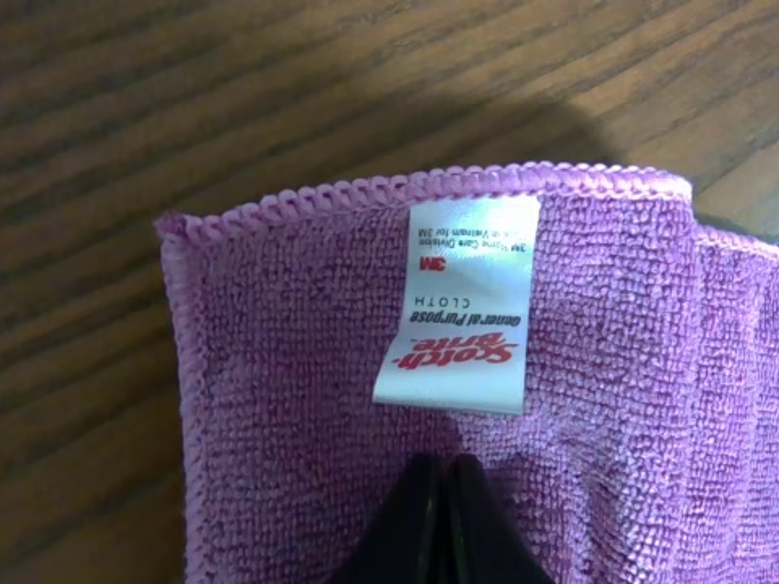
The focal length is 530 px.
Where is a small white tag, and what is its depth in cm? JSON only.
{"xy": [456, 356], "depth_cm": 9.2}
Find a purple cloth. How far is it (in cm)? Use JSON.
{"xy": [726, 451], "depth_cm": 11.2}
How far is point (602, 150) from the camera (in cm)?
10.9
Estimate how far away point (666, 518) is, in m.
0.10
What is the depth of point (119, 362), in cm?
8.2
